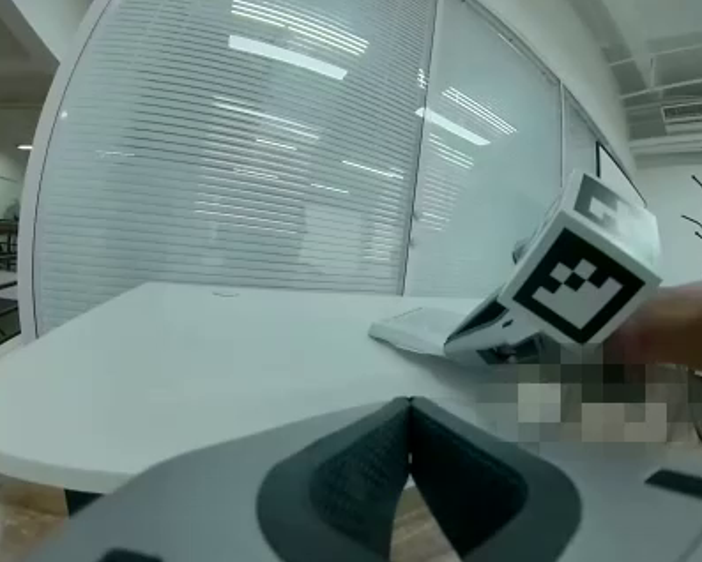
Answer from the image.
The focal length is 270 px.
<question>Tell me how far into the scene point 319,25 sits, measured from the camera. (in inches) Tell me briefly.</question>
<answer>Looking through the camera, point 319,25 is about 24.3 in away.</answer>
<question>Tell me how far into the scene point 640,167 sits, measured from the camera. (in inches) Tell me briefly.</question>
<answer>Looking through the camera, point 640,167 is about 68.7 in away.</answer>
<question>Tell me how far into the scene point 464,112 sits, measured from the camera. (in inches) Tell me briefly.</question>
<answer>Looking through the camera, point 464,112 is about 33.4 in away.</answer>
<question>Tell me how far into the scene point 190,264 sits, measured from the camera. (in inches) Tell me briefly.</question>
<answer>Looking through the camera, point 190,264 is about 24.5 in away.</answer>
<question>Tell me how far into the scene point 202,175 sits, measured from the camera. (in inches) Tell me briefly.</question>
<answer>Looking through the camera, point 202,175 is about 23.6 in away.</answer>
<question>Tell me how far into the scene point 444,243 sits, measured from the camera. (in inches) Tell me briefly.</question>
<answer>Looking through the camera, point 444,243 is about 35.4 in away.</answer>
